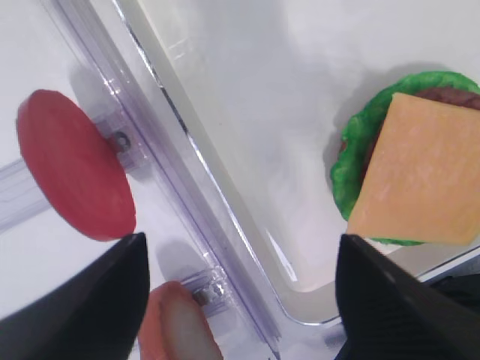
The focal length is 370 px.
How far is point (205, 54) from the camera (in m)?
0.216
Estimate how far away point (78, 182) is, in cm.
15.2
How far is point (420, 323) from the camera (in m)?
0.070
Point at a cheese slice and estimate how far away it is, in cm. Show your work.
Position in the image: (421, 191)
Edges: (411, 239), (441, 103)
Size in pixels = √((441 − 411)² + (239 − 103)²) = 139 px
True size ≈ 8.3 cm
Depth = focal length × true size / size in pixels = 370 × 8.3 / 139 = 22.1 cm
